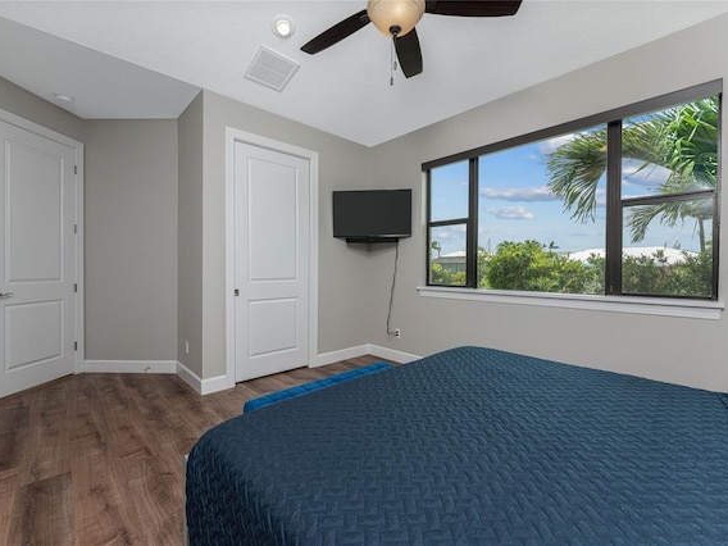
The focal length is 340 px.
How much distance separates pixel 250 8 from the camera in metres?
2.31

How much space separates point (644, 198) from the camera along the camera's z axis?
238 centimetres

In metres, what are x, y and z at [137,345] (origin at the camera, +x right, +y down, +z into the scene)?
(-2.33, 0.75, 3.51)

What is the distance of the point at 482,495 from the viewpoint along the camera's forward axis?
0.69 m

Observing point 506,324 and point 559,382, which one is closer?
point 559,382

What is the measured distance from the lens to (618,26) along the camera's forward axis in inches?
87.9

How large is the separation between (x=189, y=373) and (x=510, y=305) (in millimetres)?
2993

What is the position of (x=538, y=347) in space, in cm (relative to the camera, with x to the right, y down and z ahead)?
(143, 61, 278)

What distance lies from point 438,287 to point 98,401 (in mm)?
3145

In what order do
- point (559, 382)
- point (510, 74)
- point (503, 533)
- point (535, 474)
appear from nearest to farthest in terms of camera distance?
1. point (503, 533)
2. point (535, 474)
3. point (559, 382)
4. point (510, 74)

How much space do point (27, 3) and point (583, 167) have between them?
395 cm

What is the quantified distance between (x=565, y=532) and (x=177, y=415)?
2653 millimetres

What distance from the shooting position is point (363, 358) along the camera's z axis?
4.11 m

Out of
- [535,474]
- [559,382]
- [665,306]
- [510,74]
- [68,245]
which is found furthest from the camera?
[68,245]

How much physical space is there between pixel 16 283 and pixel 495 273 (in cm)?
423

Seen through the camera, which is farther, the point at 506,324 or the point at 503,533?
the point at 506,324

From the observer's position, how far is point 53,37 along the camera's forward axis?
7.58 ft

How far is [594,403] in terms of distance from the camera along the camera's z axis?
1155 millimetres

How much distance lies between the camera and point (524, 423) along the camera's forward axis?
1.00m

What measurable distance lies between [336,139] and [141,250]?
241 cm

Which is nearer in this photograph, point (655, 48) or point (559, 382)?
point (559, 382)

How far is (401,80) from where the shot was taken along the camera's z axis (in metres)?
3.01

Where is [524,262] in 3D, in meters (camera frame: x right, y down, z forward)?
(1.44, -0.10, 3.04)
